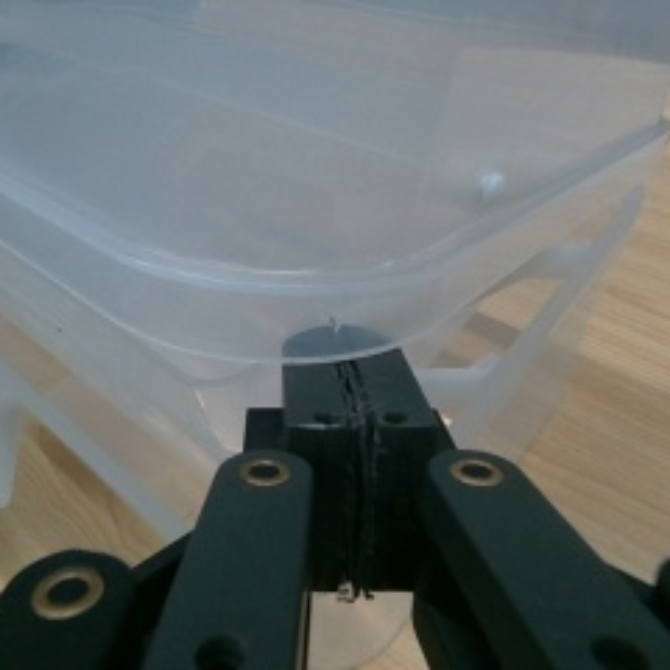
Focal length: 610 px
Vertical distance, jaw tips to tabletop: 13.8 centimetres
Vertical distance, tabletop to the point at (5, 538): 0.0 centimetres
